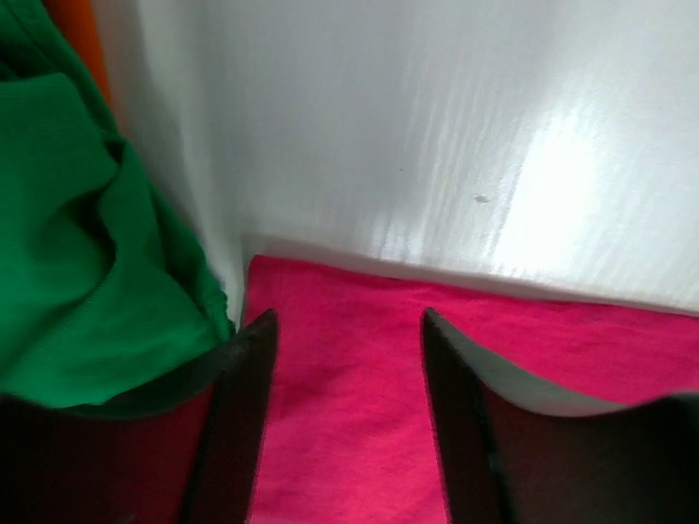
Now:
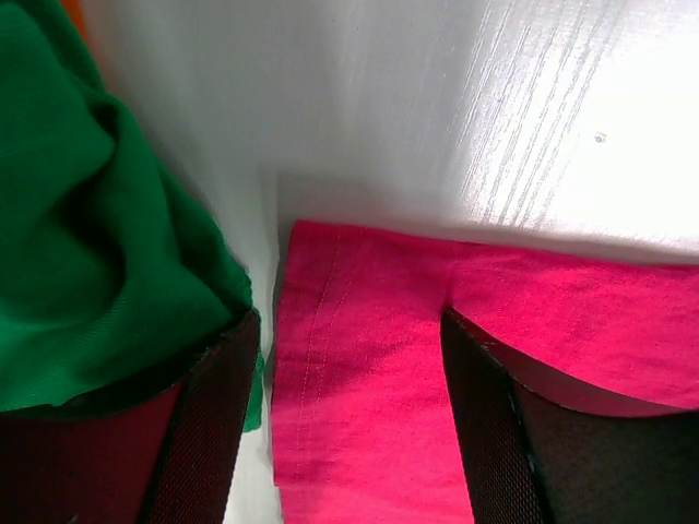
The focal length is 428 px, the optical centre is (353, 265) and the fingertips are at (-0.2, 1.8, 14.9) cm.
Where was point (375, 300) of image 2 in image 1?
[321, 325]
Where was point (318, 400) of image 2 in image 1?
[280, 422]
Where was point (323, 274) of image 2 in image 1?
[277, 300]
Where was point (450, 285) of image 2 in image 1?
[381, 314]
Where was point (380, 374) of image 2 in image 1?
[332, 398]
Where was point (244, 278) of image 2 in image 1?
[219, 294]
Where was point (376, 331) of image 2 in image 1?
[325, 354]
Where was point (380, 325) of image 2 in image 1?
[328, 349]
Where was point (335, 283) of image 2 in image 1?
[287, 308]
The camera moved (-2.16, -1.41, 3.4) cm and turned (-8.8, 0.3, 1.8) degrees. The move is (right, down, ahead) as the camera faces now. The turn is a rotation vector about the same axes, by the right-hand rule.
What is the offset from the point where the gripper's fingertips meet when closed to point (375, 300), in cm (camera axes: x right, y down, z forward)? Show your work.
In image 1: (321, 325)
Lens distortion: small
Without the rotation = (321, 325) rotated by (8.8, -0.3, -1.8) degrees = (320, 260)
Parallax in x = 320 - 375 = -55 px
Pixels from centre = 320 - 353 = -33 px
Depth = (focal length * move right - pixels from centre * move ahead) / parallax = (428 * (-2.16) - (-33) * 3.4) / (-55) = (-924.48 - (-112.2)) / (-55) = -812.28 / (-55) = 14.8 cm
Right of the camera = (x - centre x) * depth / focal length = (375 - 353) * 14.8 / 428 = 0.8 cm
Down from the camera = (y - centre y) * depth / focal length = (300 - 265) * 14.8 / 428 = 1.2 cm
From the fingertips = (right, down, depth) - fingertips = (0.8, 1.2, 14.8) - (-0.2, 1.8, 14.9) = (1.0, -0.6, -0.1) cm
Between the fingers? yes
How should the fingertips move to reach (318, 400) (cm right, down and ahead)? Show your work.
In image 1: (280, 422)
Lens distortion: small
Without the rotation = (280, 422) rotated by (8.8, -0.3, -1.8) degrees = (285, 353)
Parallax in y = 353 - 400 = -47 px
Pixels from centre = 353 - 265 = 88 px
Depth = (focal length * move down - pixels from centre * move ahead) / parallax = (428 * (-1.41) - 88 * 3.4) / (-47) = (-603.48 - 299.2) / (-47) = -902.68 / (-47) = 19.2 cm
Right of the camera = (x - centre x) * depth / focal length = (318 - 353) * 19.2 / 428 = -1.6 cm
Down from the camera = (y - centre y) * depth / focal length = (400 - 265) * 19.2 / 428 = 6.1 cm
From the fingertips = (right, down, depth) - fingertips = (-1.6, 6.1, 19.2) - (-0.2, 1.8, 14.9) = (-1.4, 4.3, 4.3) cm
Between the fingers? no
